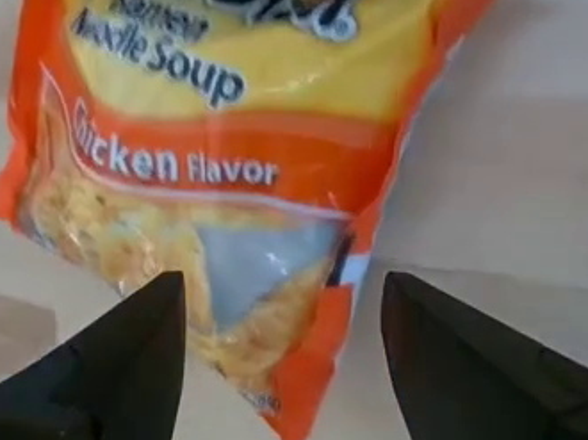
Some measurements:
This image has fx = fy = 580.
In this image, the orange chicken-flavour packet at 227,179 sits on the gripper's left.
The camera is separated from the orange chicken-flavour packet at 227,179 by 5 inches.
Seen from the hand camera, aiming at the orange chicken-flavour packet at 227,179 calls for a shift up.
